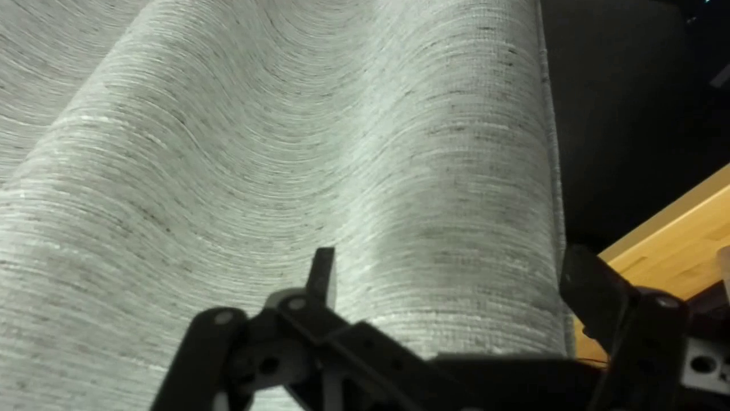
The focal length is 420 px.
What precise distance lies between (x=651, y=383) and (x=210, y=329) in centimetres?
9.5

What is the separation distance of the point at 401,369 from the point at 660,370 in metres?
0.051

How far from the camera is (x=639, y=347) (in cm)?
9.0

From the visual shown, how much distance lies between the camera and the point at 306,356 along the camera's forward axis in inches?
4.18

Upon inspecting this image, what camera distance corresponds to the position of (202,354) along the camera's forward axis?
0.095 meters

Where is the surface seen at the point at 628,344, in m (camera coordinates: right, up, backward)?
(0.056, -0.030, -0.091)

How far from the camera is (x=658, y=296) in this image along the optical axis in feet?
0.385

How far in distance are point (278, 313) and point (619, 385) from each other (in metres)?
0.078

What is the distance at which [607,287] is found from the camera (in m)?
0.129

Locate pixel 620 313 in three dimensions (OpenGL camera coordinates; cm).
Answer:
(7.4, -3.1, -12.3)

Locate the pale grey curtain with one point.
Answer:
(273, 142)

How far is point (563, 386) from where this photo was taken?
87 mm

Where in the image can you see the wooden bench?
(678, 252)

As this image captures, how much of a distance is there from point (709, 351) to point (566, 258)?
5.1 cm

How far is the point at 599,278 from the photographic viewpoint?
0.133 metres

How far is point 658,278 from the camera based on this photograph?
1.186 meters
